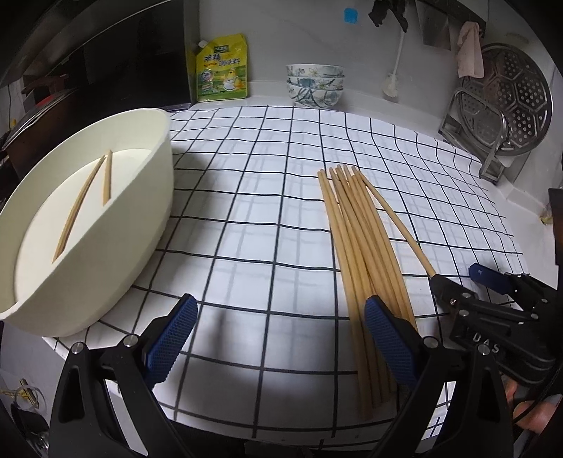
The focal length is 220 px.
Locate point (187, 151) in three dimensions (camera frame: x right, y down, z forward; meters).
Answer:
(-0.131, -0.117, 0.262)

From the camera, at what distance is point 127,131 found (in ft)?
0.693

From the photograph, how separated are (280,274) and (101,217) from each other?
12.5 centimetres

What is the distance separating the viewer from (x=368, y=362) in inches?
4.55

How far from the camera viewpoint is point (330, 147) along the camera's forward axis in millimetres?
284

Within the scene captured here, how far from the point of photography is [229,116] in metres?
0.328

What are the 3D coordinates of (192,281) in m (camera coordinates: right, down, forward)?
(-0.066, 0.034, 0.149)

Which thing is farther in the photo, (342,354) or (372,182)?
(372,182)

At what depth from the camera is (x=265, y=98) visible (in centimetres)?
43.5

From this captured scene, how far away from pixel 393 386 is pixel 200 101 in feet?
1.965

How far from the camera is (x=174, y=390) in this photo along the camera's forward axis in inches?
3.72

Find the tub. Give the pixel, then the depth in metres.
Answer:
(140, 225), 0.121 metres

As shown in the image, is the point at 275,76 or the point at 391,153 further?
the point at 275,76

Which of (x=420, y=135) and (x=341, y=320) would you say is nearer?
(x=341, y=320)

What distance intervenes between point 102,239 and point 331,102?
42.0cm

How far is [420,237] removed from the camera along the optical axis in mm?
188

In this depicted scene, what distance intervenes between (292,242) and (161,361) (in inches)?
5.25

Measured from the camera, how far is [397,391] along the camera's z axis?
0.101 metres
